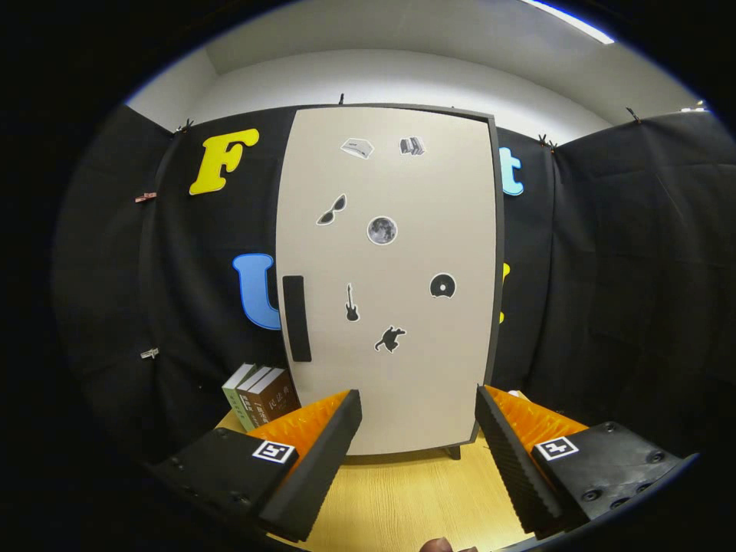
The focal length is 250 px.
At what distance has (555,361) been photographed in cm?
94.8

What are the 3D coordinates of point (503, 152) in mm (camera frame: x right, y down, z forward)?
(633, -730, 979)

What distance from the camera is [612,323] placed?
64.2 cm

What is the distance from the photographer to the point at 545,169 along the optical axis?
3.299 ft

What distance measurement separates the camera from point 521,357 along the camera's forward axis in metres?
1.086

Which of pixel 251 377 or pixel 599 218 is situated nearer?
pixel 251 377

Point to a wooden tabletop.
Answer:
(412, 498)

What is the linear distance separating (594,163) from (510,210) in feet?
1.777

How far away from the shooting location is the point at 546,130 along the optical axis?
999 mm

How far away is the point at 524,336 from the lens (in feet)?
3.528

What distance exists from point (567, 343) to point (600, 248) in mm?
579

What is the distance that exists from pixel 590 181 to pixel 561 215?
0.287m

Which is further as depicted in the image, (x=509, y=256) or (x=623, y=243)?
(x=509, y=256)

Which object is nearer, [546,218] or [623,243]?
[623,243]

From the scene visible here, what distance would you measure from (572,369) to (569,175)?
46.05 inches

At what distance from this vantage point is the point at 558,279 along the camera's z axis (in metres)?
0.993

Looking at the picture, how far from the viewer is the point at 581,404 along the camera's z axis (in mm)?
709

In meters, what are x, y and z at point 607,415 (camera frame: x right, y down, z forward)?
(0.974, 0.693, 0.518)

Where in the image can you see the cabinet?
[389, 276]
